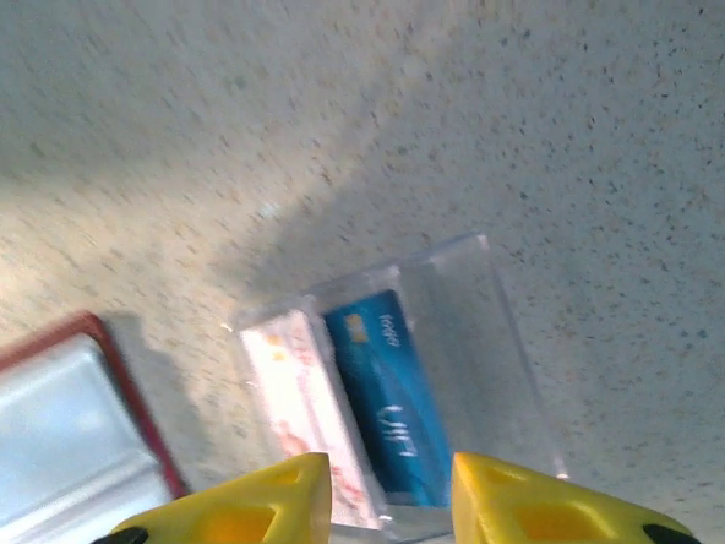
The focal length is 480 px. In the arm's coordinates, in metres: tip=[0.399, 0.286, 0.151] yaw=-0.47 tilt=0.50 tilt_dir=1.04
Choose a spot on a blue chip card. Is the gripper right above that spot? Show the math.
Blue chip card: pixel (377, 362)
Going straight down, the gripper lands at: (382, 398)
Gap right in the image ~ -0.001 m
Gap up in the image ~ 0.014 m
Image right, in the arm's axes = (cos(yaw), sin(yaw)) = (cos(-0.47), sin(-0.47)) = (0.892, -0.453)
Image up, in the arm's axes = (-sin(yaw), cos(yaw)) = (0.453, 0.892)
Move = gap right * image right + gap up * image up = -0.001 * (0.892, -0.453) + 0.014 * (0.453, 0.892) = (0.005, 0.013) m
New position = tip + move = (0.399, 0.286) + (0.005, 0.013) = (0.404, 0.299) m
Length of the move = sqrt(0.005**2 + 0.013**2) = 0.014 m
Lined up (within 0.02 m)? 0.014 < 0.02, so yes
